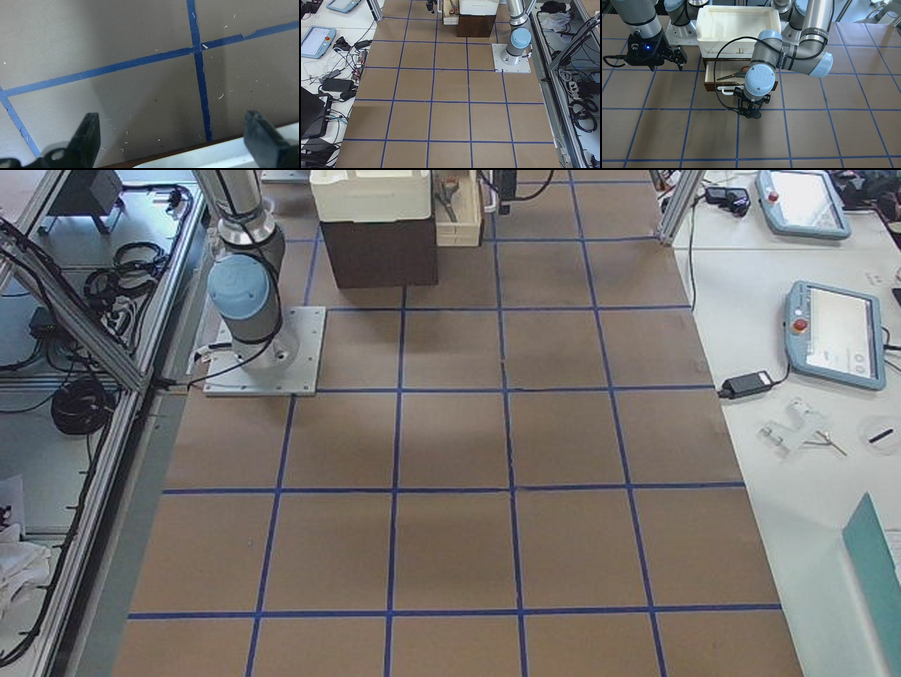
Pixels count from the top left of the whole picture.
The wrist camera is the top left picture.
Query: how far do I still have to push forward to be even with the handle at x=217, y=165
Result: 7.0 cm
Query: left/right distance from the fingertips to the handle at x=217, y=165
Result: Right by 5.2 cm
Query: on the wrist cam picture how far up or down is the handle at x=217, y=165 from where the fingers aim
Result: Down by 9.0 cm
